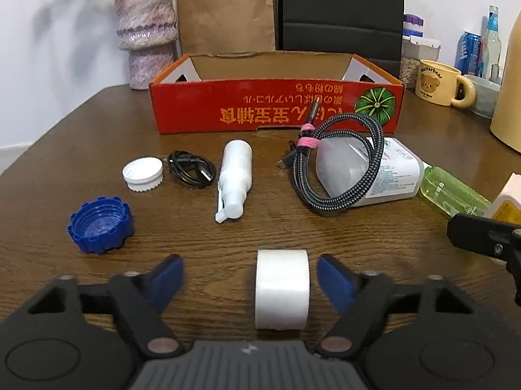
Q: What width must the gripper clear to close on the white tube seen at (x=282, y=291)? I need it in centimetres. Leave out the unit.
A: 2.6
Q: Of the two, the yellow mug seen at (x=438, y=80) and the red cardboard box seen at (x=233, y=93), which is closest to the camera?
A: red cardboard box
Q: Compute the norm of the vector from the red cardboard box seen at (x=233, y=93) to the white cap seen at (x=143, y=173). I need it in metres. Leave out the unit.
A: 0.149
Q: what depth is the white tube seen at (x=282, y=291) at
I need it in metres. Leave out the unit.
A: 0.134
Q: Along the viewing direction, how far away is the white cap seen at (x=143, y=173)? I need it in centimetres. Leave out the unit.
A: 27.5
